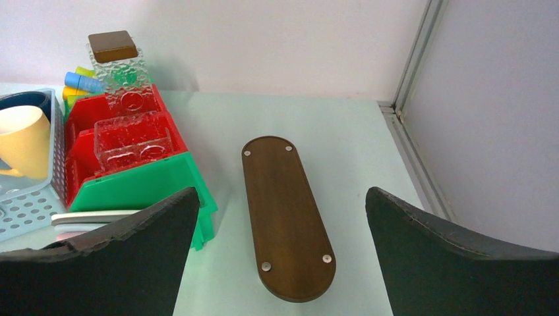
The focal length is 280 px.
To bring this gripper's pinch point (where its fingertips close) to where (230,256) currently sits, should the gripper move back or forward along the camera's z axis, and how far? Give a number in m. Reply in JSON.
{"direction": "forward", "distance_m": 0.241}

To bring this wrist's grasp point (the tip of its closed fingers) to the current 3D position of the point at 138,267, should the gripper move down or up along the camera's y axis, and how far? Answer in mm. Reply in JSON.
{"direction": "down", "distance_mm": 17}

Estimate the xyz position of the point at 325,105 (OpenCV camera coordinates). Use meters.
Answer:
(0.108, -0.133, 0.691)

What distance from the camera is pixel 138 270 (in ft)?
0.291

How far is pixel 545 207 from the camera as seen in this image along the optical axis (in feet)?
1.103

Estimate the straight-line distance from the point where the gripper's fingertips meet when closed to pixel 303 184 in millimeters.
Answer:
316

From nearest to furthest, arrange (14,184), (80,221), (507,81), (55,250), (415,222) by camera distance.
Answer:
1. (55,250)
2. (415,222)
3. (80,221)
4. (507,81)
5. (14,184)

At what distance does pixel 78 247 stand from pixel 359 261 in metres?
0.379

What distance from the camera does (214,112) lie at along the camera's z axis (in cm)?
64.8

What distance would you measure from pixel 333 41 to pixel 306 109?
16.6 centimetres

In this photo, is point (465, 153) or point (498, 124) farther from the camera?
point (465, 153)

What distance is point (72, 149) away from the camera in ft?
1.460

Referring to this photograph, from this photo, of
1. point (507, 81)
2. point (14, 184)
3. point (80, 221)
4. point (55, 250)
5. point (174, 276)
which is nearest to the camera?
point (55, 250)

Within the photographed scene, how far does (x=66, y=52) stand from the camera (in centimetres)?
67.3

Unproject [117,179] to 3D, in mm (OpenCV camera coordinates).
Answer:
(-223, 27, 382)

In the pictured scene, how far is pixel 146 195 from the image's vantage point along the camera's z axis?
41.7cm

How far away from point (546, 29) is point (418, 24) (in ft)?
1.009

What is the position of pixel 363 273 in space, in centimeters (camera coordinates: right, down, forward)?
(11.0, 15.3, 37.9)

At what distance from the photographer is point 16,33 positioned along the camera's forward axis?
645mm

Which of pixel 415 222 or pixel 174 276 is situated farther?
pixel 174 276

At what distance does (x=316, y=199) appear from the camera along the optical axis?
0.471 m

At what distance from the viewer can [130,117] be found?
473mm

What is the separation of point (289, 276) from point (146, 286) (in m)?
0.284

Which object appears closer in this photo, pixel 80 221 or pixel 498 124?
pixel 80 221

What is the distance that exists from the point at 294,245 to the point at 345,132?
31.1 cm

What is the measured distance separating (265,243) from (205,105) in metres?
0.406

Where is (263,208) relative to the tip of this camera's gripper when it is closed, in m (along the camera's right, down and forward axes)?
(-0.027, 0.056, 0.275)
